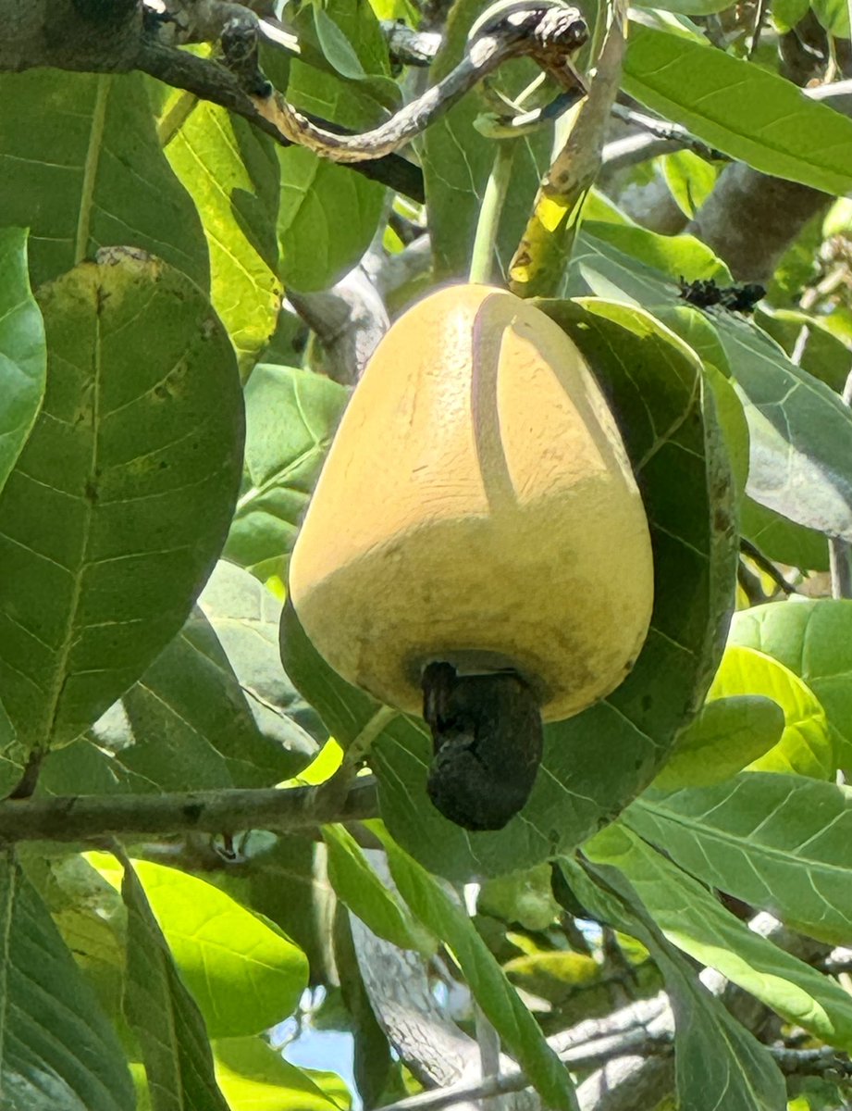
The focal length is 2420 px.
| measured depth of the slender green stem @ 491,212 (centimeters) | 46.5 |
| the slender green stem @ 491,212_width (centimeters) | 0.4 |
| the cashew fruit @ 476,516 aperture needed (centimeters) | 5.7 |
